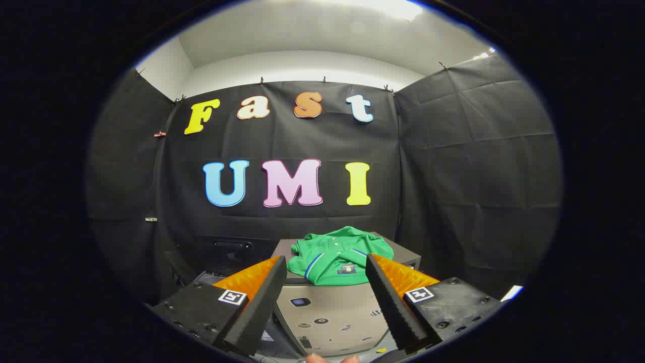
Q1. Is a folded green polo shirt in the frame? (yes/no)
A1. Yes.

